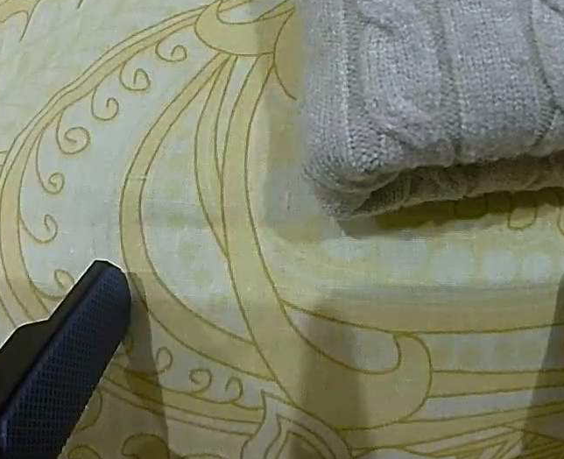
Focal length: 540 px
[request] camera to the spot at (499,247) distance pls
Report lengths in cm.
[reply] The spot at (499,247) sits 11.0 cm from the camera.
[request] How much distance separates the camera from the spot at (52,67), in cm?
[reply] The range from the camera to the spot at (52,67) is 13.0 cm.
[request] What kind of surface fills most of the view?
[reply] A yellow and white cloth with a swirling pattern
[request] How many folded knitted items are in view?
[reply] One
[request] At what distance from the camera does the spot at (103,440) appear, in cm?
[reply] The spot at (103,440) sits 11.1 cm from the camera.
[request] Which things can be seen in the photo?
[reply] A folded grey cable-knit item, a patterned yellow and white cloth, and a black gripper finger
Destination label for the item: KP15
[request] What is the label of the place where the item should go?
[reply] The item should go to the place labelled KP15.
